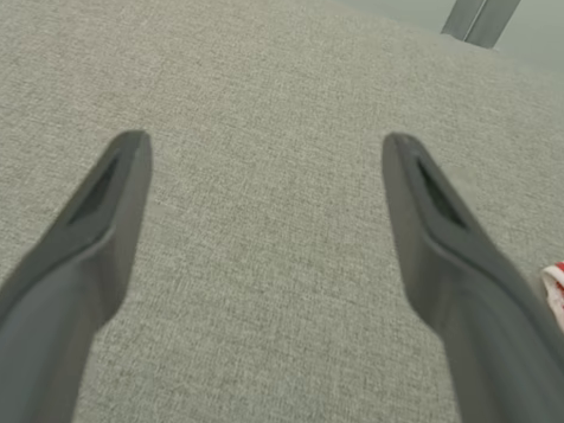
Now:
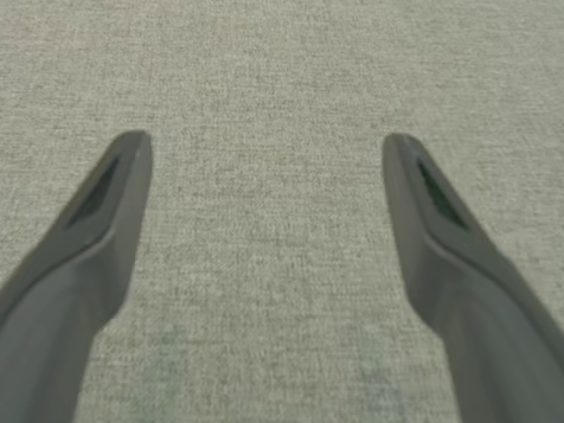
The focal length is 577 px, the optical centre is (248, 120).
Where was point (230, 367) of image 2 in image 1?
[371, 323]
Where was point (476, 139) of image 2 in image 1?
[549, 238]
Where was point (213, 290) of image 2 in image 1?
[364, 277]
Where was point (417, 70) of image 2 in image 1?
[515, 180]
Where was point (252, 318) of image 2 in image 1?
[387, 300]
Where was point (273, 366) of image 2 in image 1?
[396, 331]
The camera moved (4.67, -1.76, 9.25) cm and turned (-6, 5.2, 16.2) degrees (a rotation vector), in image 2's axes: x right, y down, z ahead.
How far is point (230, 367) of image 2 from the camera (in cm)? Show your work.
Same point in image 1: (371, 323)
Lens distortion: small
Corrected for the turn = (371, 323) rotated by (6, -5.2, -16.2) degrees = (356, 222)
Shift in y = 222 - 367 = -145 px
Pixels from centre = 222 - 120 = 102 px
Depth = (focal length * move down - pixels from centre * move ahead) / shift = (577 * (-1.76) - 102 * 9.25) / (-145) = (-1015.52 - 943.5) / (-145) = -1959.02 / (-145) = 13.5 cm
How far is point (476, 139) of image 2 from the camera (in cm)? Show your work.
Same point in image 1: (549, 238)
Lens distortion: small
Corrected for the turn = (549, 238) rotated by (6, -5.2, -16.2) degrees = (495, 97)
Shift in y = 97 - 139 = -42 px
Pixels from centre = 97 - 120 = -23 px
Depth = (focal length * move down - pixels from centre * move ahead) / shift = (577 * (-1.76) - (-23) * 9.25) / (-42) = (-1015.52 - (-212.75)) / (-42) = -802.77 / (-42) = 19.1 cm
